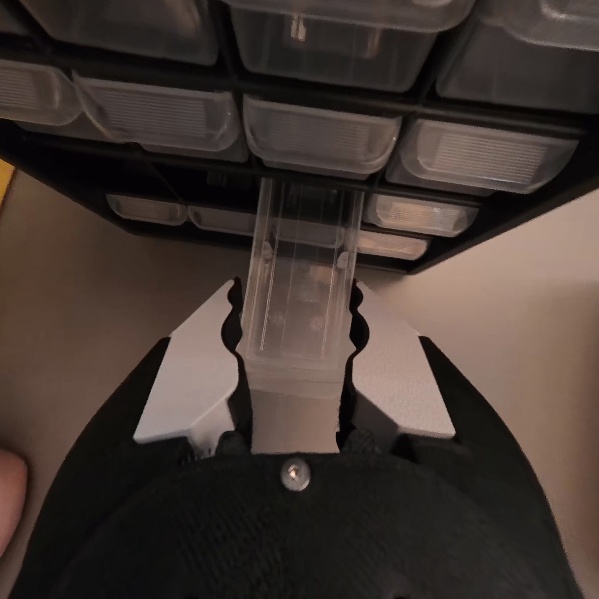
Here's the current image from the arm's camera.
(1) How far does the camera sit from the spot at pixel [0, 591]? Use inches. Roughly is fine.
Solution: 8
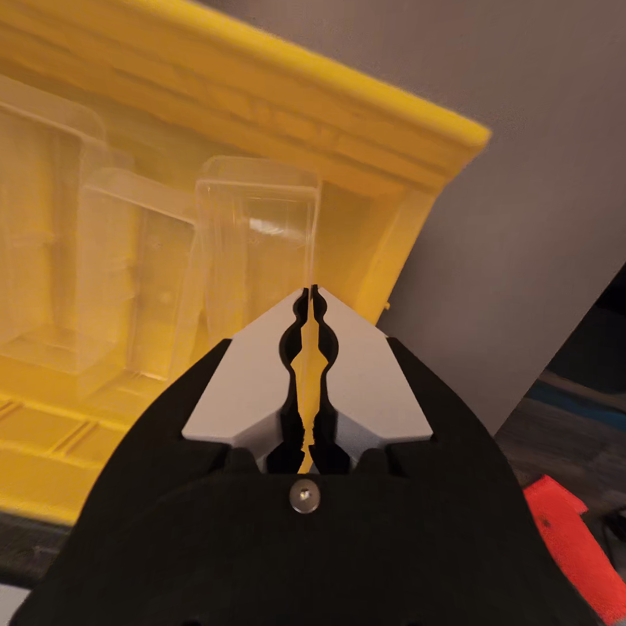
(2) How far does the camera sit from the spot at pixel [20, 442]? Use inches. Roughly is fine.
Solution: 6
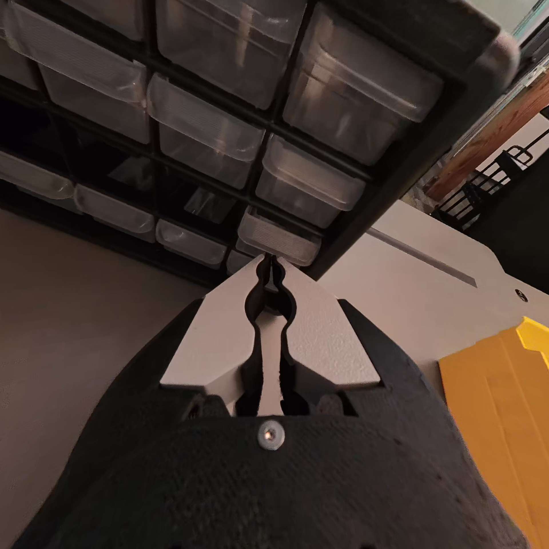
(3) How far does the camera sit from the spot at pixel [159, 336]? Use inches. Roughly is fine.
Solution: 3
